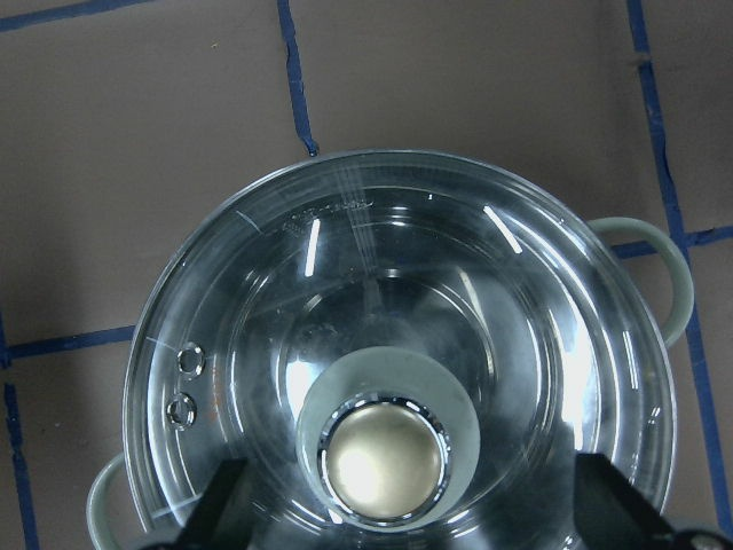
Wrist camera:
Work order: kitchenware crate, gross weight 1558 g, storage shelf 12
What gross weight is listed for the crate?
1558 g
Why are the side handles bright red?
The side handles aren't red; they're a pale grey-green.
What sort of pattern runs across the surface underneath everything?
Dark blue lines divide the brownish surface into large tile-like rectangles.
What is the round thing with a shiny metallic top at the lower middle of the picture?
A lid knob
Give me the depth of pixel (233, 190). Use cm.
37.8
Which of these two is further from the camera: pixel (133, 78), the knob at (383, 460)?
pixel (133, 78)
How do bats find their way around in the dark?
Most bats use echolocation, making high-pitched calls and listening for the echoes.
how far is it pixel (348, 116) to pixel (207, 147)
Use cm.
10.2
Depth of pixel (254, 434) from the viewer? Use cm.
29.9
